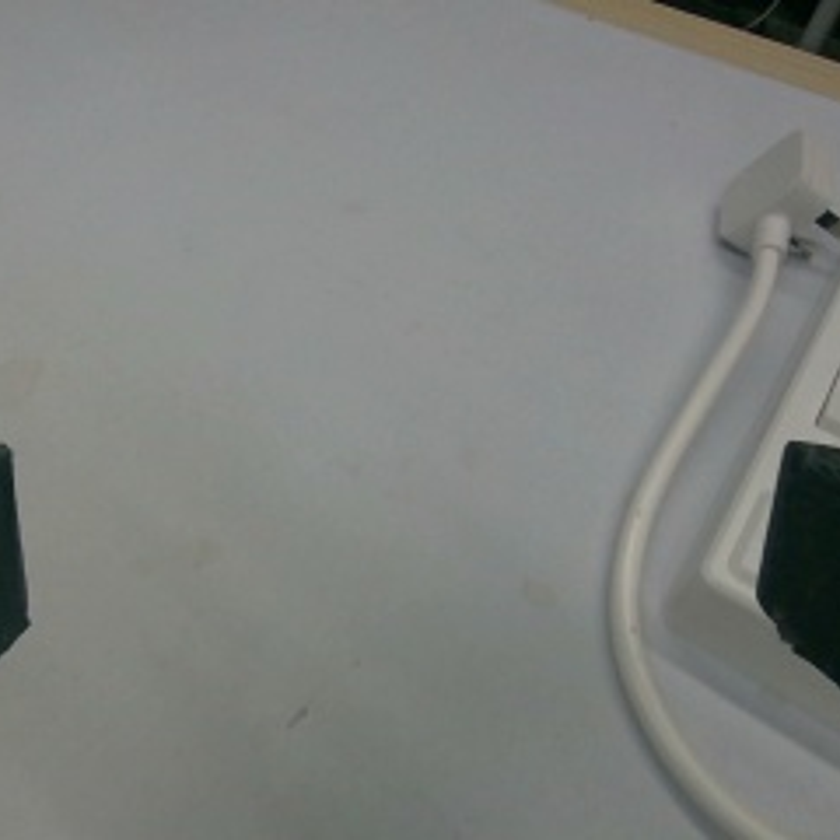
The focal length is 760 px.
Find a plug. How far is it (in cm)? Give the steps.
Position in the image: (785, 183)
Endpoints: (721, 200), (832, 183)
Size in pixels = sqrt((832 - 721)^2 + (200 - 183)^2) = 112 px
Physical size: about 4.1 cm
Depth = focal length * physical size / size in pixels = 760 * 4.1 / 112 = 27.8 cm
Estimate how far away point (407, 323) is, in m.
0.258
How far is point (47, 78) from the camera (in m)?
0.359
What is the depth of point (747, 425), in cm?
23.5
